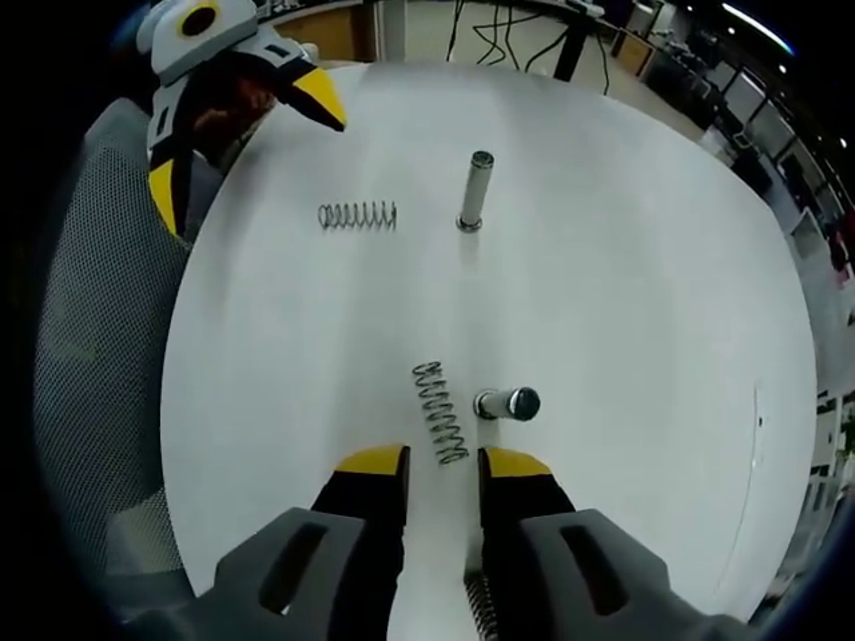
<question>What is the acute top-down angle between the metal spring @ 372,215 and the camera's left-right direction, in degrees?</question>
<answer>4°</answer>
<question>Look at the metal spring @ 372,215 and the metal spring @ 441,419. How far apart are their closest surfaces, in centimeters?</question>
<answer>9.0 centimeters</answer>
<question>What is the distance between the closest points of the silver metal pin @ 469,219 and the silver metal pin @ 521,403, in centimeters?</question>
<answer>10.0 centimeters</answer>
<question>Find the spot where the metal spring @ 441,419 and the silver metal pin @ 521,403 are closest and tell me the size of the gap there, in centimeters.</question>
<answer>1.0 centimeters</answer>
